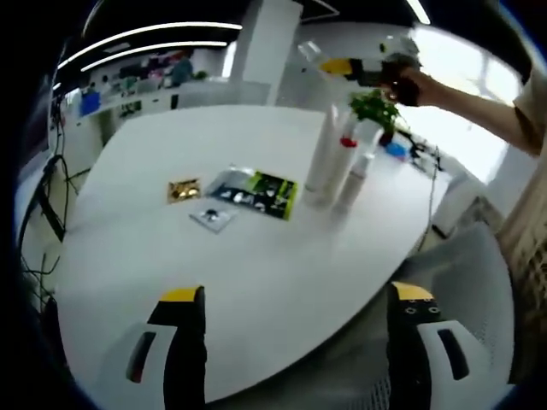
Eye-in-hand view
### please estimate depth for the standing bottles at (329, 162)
I'd say 29.1 cm.

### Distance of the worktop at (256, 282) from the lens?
Looks like 20.0 cm.

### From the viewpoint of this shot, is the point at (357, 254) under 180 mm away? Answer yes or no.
no

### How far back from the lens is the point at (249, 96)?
Looks like 164.6 cm.

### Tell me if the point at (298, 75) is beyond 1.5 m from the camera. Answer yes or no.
yes

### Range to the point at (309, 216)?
Its depth is about 31.3 cm.

